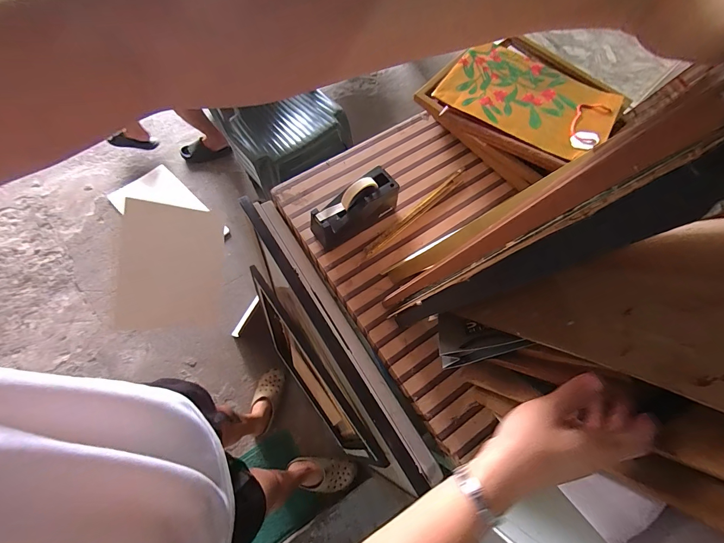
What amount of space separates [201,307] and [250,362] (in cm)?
35.5

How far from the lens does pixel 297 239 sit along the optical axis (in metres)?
0.812

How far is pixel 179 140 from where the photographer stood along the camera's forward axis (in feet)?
6.024

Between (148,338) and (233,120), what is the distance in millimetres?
985

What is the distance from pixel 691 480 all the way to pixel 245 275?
5.019ft

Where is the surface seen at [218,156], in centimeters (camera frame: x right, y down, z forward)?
(-77.6, -62.3, 180.3)

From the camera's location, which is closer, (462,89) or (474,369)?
(474,369)

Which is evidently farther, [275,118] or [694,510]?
[275,118]

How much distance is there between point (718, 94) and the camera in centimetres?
10.6

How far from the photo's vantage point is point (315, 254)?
0.764 metres

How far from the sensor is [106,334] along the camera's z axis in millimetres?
1429

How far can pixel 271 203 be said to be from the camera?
2.895ft

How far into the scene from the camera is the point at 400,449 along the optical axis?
0.675m

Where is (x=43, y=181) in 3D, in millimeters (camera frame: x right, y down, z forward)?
(-1645, -469, 1722)

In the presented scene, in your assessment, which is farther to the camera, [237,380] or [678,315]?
[237,380]

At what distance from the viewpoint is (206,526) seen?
0.421 metres

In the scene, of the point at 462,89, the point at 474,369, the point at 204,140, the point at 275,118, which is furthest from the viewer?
the point at 204,140

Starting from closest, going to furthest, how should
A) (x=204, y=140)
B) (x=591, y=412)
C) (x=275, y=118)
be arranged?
(x=591, y=412)
(x=275, y=118)
(x=204, y=140)

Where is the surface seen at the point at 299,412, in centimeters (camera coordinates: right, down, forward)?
(-24.8, 55.9, 132.1)

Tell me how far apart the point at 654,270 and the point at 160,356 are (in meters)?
1.609

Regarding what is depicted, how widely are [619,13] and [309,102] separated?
1324 millimetres

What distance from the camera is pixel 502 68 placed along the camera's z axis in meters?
0.895

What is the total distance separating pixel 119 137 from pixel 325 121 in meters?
1.194
